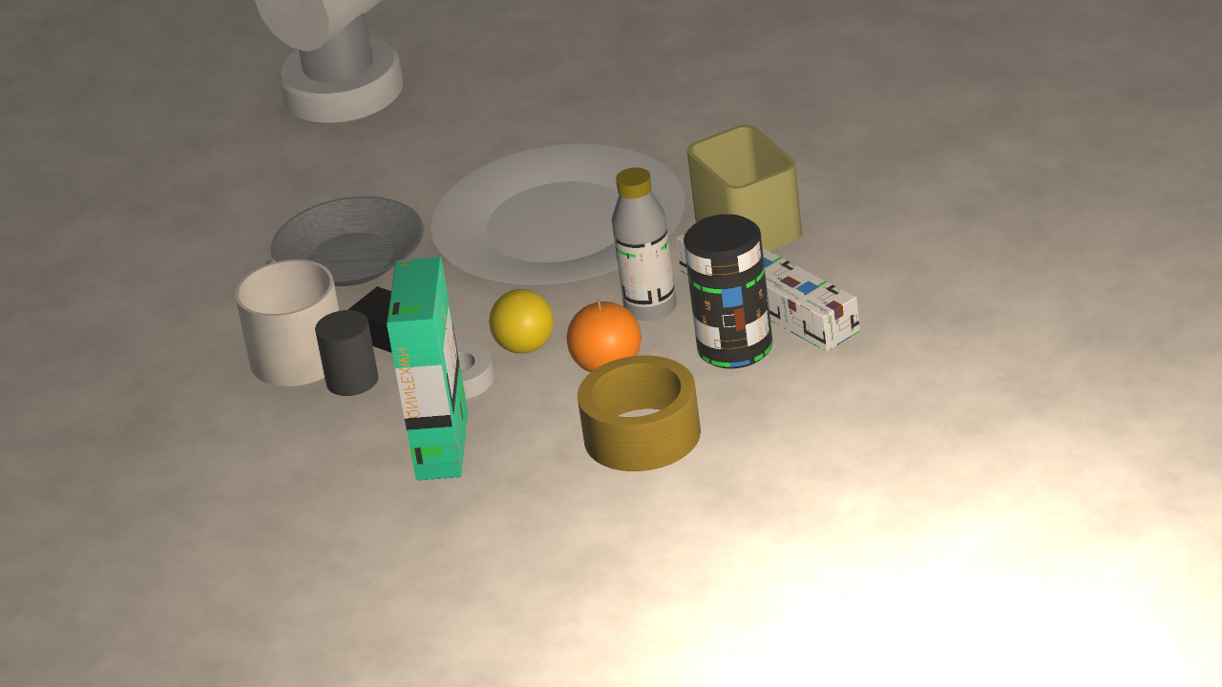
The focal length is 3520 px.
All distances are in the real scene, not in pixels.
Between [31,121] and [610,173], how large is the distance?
0.625m

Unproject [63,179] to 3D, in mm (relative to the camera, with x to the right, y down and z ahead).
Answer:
(-533, -160, 3430)

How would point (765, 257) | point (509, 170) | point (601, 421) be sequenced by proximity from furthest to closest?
point (509, 170) > point (765, 257) > point (601, 421)

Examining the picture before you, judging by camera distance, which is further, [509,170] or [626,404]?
[509,170]

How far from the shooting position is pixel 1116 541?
9.149 ft

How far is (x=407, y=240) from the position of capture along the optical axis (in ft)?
10.643

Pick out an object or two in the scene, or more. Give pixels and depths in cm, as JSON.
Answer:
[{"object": "bin", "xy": [747, 182], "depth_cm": 325.3}, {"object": "bottle", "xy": [642, 247], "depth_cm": 307.1}]

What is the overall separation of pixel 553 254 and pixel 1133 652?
768 mm

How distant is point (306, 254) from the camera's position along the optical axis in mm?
3259

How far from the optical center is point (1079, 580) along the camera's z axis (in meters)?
2.754

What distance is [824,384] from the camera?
300.7 cm

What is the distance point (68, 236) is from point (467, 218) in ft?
1.279

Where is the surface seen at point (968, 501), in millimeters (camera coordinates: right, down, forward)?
(290, 128, 2852)

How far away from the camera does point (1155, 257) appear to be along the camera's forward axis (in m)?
3.105

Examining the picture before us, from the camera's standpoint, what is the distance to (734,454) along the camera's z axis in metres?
2.940

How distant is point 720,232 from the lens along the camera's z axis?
9.829 ft

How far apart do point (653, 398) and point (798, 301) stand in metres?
0.159

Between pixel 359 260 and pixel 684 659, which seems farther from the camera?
pixel 359 260
